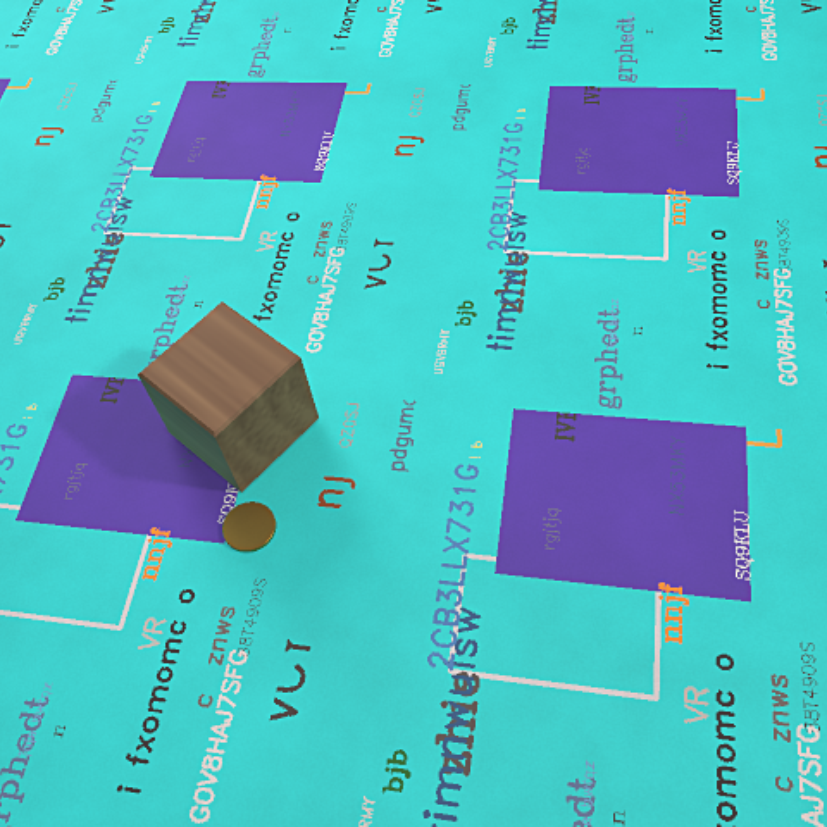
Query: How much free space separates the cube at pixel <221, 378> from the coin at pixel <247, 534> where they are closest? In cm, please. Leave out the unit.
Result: 0.5
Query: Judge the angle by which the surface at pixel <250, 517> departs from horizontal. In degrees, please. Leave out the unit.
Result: 0
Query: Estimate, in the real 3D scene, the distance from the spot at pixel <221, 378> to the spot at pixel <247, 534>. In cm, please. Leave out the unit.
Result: 5.7
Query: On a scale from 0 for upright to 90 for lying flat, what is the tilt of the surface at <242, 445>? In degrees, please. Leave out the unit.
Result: 0
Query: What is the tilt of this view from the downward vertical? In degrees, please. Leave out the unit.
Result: 33
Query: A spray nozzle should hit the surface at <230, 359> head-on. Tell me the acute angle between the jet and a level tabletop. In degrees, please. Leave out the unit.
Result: 90
